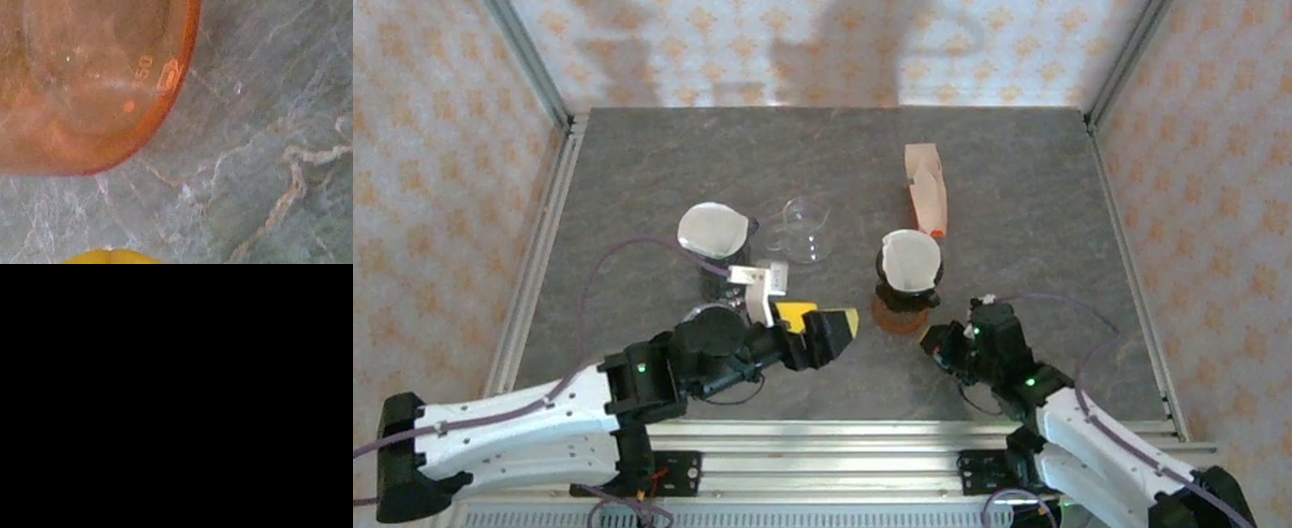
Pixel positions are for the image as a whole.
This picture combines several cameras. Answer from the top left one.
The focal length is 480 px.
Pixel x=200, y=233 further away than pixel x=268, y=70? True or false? true
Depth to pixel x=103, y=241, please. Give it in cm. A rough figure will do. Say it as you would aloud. sixteen centimetres
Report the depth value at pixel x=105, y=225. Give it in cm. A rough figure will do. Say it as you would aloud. sixteen centimetres
